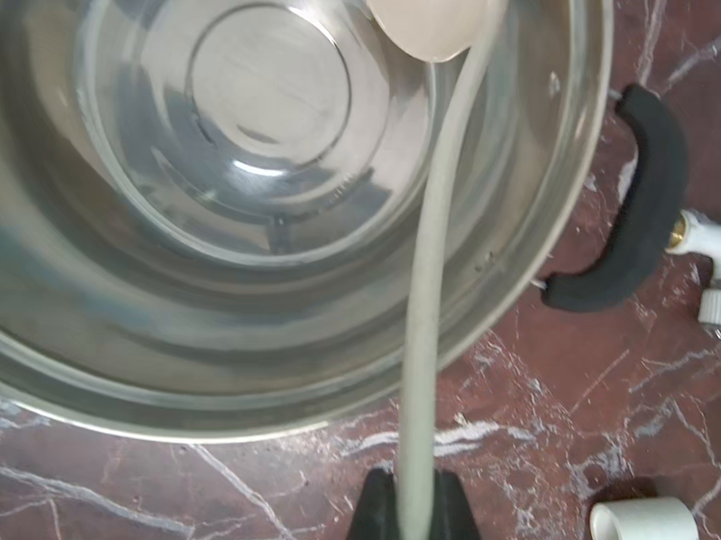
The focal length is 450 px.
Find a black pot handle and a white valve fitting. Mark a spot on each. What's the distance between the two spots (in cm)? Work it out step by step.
Black pot handle: at (589, 290), depth ≈ 17.0 cm
White valve fitting: at (643, 532), depth ≈ 29.7 cm
Offset across the image ≈ 18.3 cm
Depth offset = 29.7 − 17.0 = 12.7 cm
Distance = √(offset across the image² + depth offset²) = √(18.3² + 12.7²) = 22.3 cm
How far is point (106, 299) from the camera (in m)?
0.183
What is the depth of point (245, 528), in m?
0.271
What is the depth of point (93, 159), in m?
0.233
